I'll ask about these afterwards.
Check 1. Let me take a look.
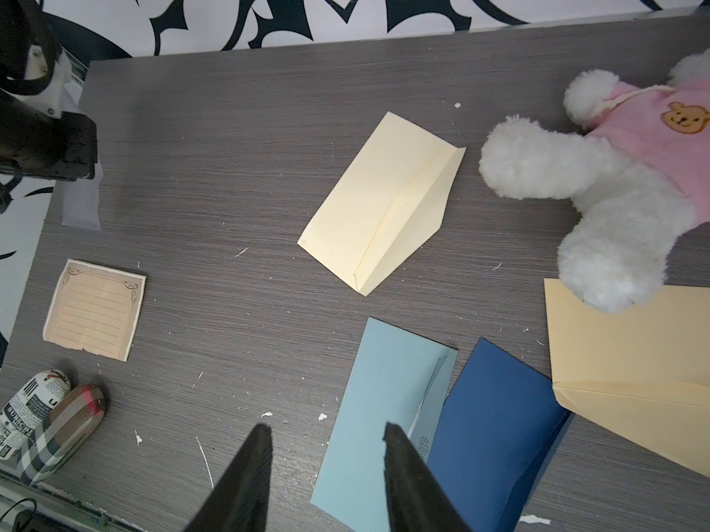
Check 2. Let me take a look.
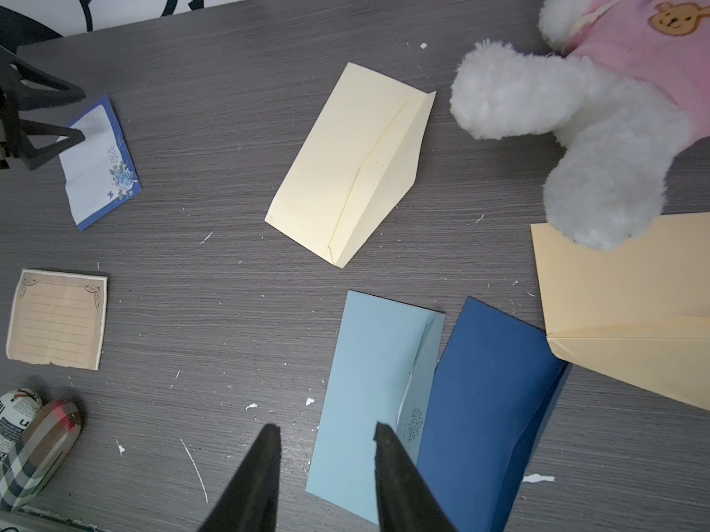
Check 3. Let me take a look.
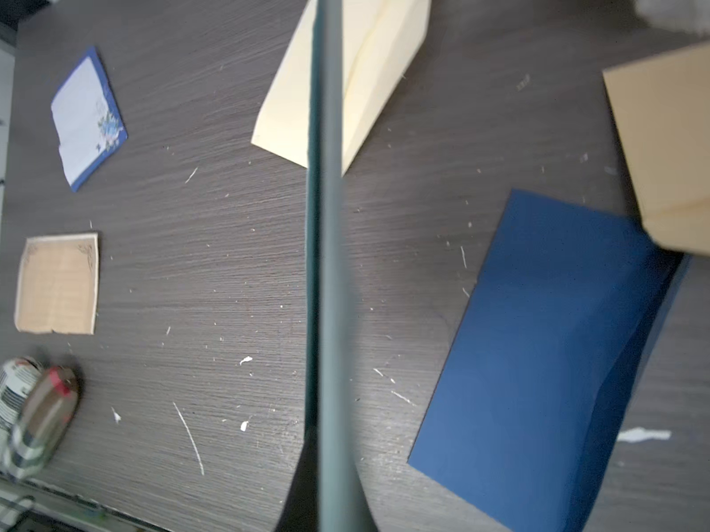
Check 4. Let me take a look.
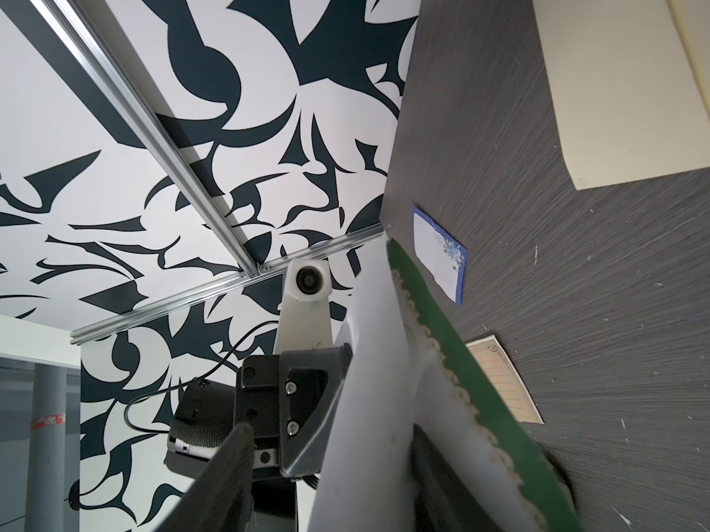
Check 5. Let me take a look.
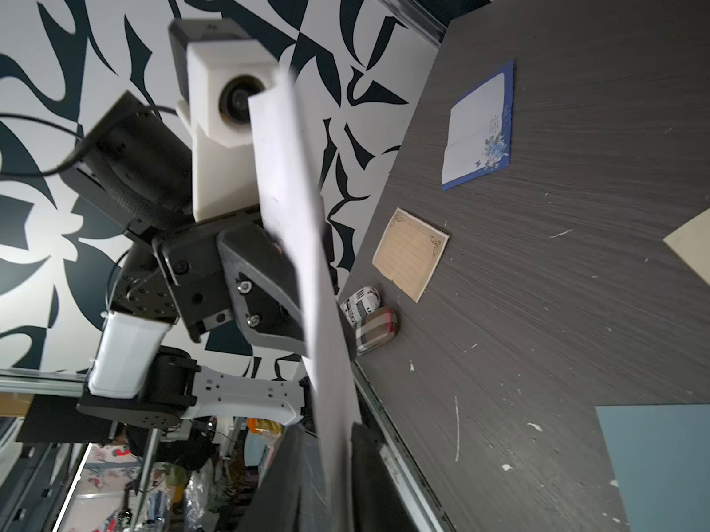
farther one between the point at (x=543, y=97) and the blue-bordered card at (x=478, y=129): blue-bordered card at (x=478, y=129)
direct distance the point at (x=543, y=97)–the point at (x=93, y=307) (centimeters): 91
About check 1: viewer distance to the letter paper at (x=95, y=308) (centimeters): 46
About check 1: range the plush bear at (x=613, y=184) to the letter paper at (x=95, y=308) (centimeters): 70
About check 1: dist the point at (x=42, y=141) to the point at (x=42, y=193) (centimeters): 46
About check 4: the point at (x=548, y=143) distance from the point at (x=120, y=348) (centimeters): 100
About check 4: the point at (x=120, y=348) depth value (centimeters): 76
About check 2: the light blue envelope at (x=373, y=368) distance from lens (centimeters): 33
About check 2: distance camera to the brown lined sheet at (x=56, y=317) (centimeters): 41
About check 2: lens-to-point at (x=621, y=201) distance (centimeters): 21
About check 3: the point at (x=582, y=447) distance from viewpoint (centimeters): 21
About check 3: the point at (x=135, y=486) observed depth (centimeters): 33
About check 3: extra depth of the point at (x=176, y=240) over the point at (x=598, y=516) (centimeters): 13
